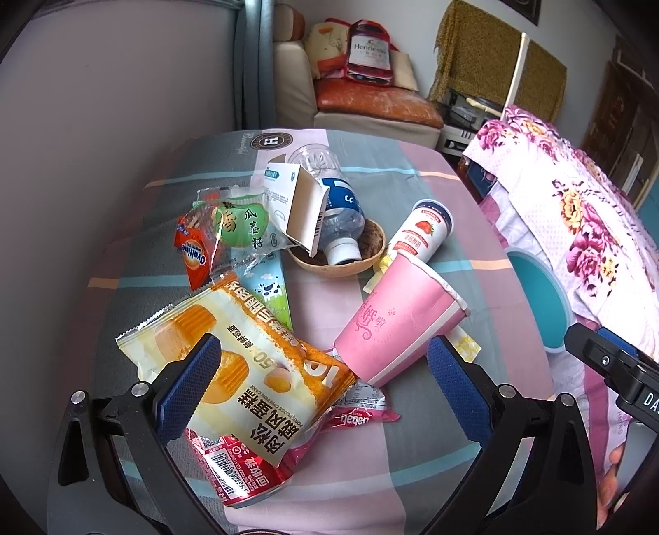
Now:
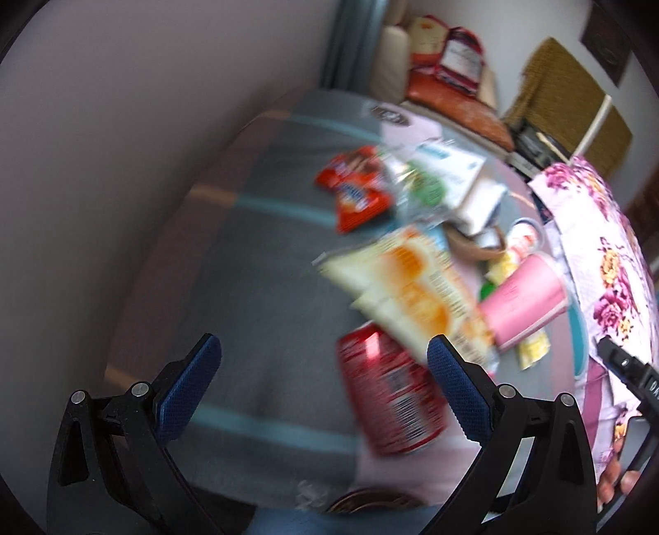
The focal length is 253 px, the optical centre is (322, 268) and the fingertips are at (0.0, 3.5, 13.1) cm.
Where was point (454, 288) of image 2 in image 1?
[261, 335]
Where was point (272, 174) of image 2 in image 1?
[144, 249]
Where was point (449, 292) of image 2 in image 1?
[254, 342]
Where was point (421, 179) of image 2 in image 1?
[233, 217]
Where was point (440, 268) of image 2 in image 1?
[246, 315]
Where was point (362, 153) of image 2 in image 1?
[205, 204]
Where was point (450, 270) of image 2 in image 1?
[260, 313]
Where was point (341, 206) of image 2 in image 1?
[187, 267]
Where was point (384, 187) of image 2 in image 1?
[214, 236]
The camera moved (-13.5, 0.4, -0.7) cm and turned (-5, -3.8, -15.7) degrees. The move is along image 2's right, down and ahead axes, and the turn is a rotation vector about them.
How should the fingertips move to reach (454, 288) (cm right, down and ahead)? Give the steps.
Same point in image 1: (261, 335)
Lens distortion: too large to triangulate
Estimated depth ≈ 16.8 cm
Right of the camera ≈ 9.7 cm
Down from the camera ≈ 1.5 cm
From the fingertips = (right, down, depth) - fingertips = (9.7, 1.5, 16.8) - (0.0, 3.5, 13.1) = (9.7, -2.0, 3.7) cm
Would closing now pinch that exact spot? no
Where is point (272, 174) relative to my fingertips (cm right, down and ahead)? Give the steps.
Same point in image 1: (144, 249)
Lens distortion: too large to triangulate
Estimated depth ≈ 28.5 cm
Right of the camera ≈ -6.0 cm
Down from the camera ≈ -11.3 cm
From the fingertips = (right, down, depth) - fingertips = (-6.0, -11.3, 28.5) - (0.0, 3.5, 13.1) = (-6.0, -14.8, 15.4) cm
Would closing now pinch that exact spot? no
